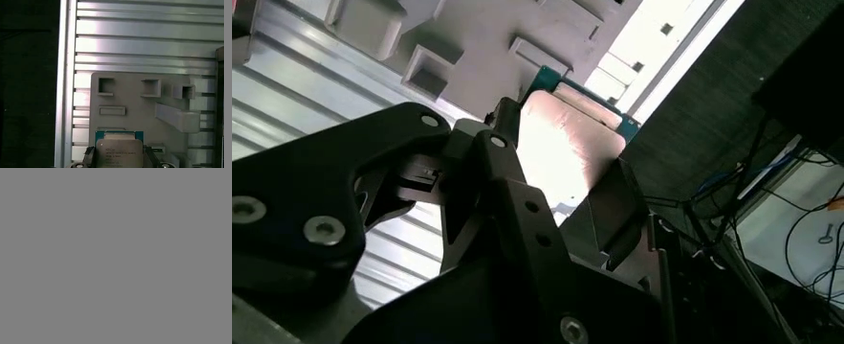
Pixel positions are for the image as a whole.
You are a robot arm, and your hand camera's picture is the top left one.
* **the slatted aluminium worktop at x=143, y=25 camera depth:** 14.8 in
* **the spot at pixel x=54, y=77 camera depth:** 46.2 in
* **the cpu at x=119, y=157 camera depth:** 5.9 in
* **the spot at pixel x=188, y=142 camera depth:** 14.7 in
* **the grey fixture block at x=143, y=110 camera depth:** 14.4 in
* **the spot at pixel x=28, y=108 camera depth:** 45.9 in
